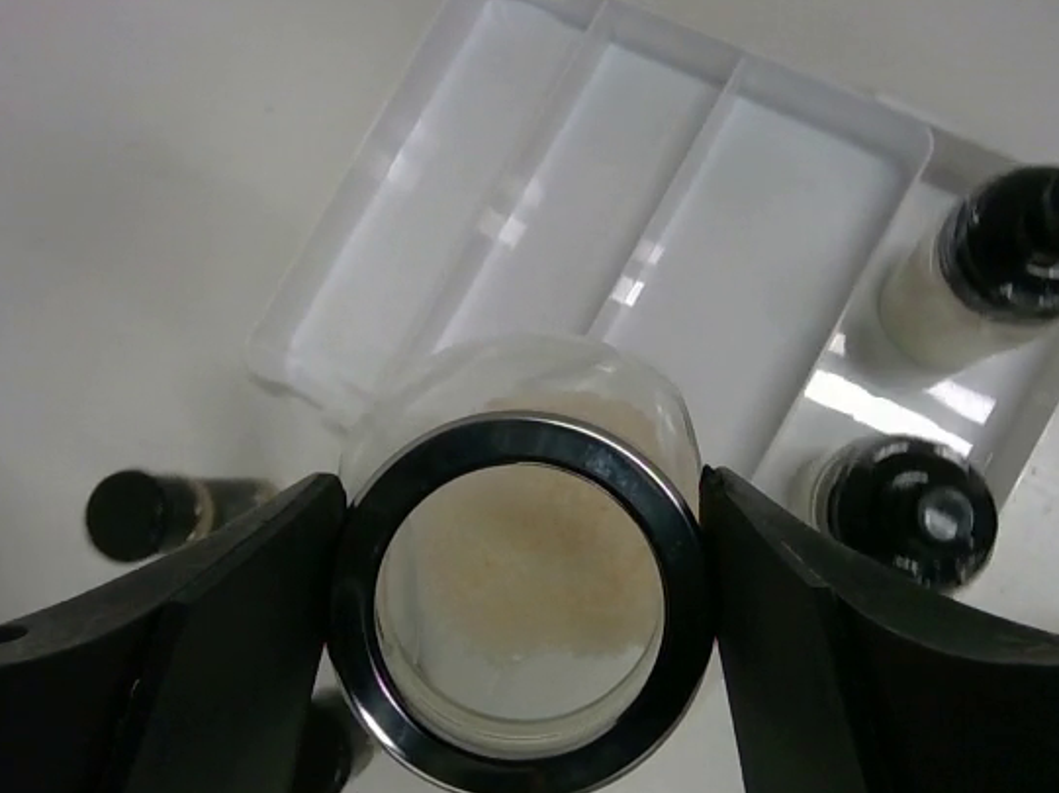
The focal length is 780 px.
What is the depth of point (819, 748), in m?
0.087
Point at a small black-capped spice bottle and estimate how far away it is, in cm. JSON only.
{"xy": [143, 513], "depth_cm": 32.9}
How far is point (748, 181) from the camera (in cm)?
41.0
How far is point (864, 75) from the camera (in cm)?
41.1
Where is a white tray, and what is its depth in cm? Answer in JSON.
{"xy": [578, 165], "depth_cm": 42.8}
